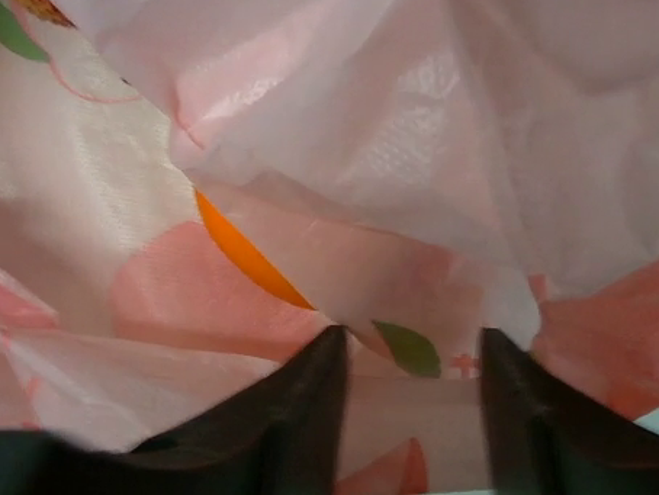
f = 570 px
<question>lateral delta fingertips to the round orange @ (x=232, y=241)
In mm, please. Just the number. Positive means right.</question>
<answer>-50</answer>
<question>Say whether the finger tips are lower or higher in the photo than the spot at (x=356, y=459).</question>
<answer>higher</answer>
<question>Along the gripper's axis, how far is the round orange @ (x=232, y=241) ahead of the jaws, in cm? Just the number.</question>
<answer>2.5</answer>
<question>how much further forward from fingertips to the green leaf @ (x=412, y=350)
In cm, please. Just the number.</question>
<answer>1.0</answer>
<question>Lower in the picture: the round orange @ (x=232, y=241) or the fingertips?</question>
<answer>the fingertips</answer>
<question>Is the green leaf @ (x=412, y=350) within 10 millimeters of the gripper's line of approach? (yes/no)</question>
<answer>no</answer>
